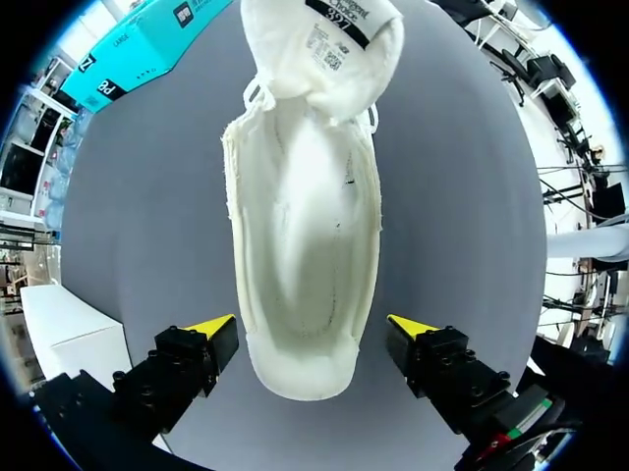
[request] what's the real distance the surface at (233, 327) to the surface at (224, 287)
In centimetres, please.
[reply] Straight line: 9.3 centimeters.
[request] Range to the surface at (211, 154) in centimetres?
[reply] I'd say 19.0 centimeters.
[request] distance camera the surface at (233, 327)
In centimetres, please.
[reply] I'd say 9.8 centimeters.
